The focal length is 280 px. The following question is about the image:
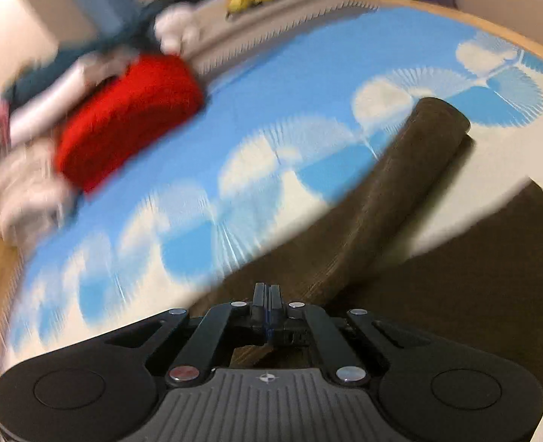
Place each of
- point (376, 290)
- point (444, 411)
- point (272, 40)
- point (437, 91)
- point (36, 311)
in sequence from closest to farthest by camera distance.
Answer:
point (444, 411) → point (376, 290) → point (437, 91) → point (36, 311) → point (272, 40)

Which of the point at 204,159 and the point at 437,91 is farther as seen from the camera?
the point at 204,159

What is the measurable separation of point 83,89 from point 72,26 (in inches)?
33.42

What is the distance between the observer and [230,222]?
465 mm

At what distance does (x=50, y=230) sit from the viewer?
0.883 m

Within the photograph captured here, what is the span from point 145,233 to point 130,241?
0.052 m

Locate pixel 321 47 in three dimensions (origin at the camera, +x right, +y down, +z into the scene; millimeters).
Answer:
(155, -537, 745)

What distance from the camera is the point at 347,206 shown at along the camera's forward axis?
0.366 m

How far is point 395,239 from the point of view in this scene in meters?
0.310

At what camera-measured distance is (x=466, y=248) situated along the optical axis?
265mm

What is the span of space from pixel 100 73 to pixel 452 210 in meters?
1.029

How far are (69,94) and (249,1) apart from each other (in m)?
0.966

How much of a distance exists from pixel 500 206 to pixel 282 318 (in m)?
0.335

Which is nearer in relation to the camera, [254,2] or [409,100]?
[409,100]

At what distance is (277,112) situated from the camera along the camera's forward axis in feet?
1.990

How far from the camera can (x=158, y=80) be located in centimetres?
71.4

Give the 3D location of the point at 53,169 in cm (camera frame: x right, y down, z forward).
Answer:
(-79.9, -19.2, 79.6)

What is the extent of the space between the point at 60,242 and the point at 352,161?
3.327 feet

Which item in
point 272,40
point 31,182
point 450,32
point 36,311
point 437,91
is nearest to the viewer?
point 437,91

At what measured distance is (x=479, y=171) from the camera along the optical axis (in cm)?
30.7

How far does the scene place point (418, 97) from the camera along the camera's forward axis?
17.24 inches

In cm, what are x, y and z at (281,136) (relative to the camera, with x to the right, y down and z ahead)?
(2.1, -16.8, 54.3)

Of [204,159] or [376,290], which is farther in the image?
[204,159]
